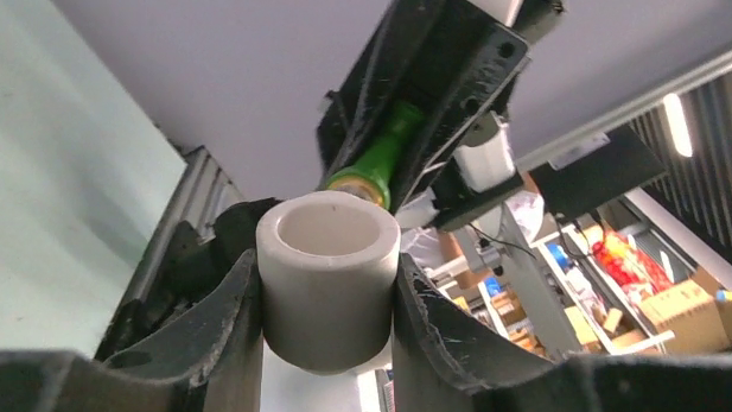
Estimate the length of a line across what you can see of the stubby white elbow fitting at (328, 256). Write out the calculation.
Actual size: about 4.5 cm
Endpoints: (328, 191), (328, 373)
Size in the image = 373 - 191 = 182 px
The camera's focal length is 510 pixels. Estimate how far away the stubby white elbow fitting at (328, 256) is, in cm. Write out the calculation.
Depth = focal length * actual size / size in the image = 510 * 4.5 / 182 = 12.6 cm
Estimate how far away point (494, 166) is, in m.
0.555
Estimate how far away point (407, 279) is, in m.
0.118
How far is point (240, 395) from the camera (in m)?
0.090
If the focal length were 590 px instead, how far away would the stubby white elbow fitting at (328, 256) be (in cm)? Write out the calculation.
Depth = focal length * actual size / size in the image = 590 * 4.5 / 182 = 14.6 cm
